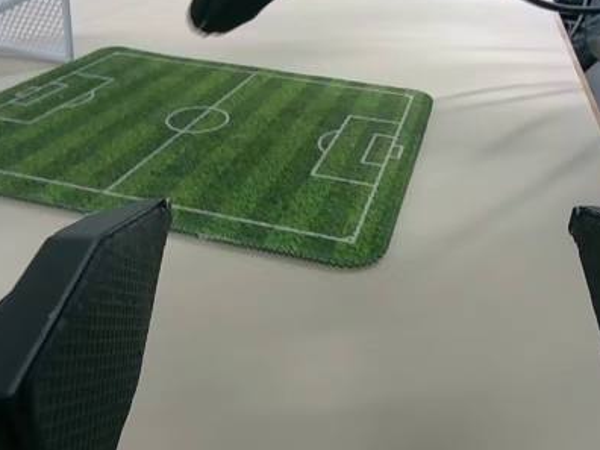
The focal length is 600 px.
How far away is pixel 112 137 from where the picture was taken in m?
0.281

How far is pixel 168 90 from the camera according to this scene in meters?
0.339

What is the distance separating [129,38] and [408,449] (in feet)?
1.252

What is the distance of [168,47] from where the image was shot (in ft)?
1.379

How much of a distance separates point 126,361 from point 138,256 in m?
0.015

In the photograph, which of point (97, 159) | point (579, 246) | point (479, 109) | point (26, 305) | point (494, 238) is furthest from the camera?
point (479, 109)

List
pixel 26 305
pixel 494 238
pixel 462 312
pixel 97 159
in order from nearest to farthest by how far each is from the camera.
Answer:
pixel 26 305 → pixel 462 312 → pixel 494 238 → pixel 97 159

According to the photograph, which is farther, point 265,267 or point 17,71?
point 17,71

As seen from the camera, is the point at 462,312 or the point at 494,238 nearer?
the point at 462,312

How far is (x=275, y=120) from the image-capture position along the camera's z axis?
0.306 meters

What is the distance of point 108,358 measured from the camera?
7.6 cm

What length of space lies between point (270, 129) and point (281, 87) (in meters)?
0.065

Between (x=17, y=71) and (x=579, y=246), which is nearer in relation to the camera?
(x=579, y=246)

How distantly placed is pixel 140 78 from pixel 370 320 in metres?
0.242

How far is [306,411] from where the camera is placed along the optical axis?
0.482ft

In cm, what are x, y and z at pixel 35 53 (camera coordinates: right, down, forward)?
(-16.9, -11.0, 38.3)

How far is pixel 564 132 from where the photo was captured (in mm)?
310

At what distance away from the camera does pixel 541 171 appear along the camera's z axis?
0.267m

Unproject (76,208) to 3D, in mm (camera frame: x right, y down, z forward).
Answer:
(-84, -6, 227)

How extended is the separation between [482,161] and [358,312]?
0.425ft

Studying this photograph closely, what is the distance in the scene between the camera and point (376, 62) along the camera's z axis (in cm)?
40.7

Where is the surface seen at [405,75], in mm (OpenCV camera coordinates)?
(70, -99, 386)

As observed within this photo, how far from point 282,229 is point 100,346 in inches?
5.70
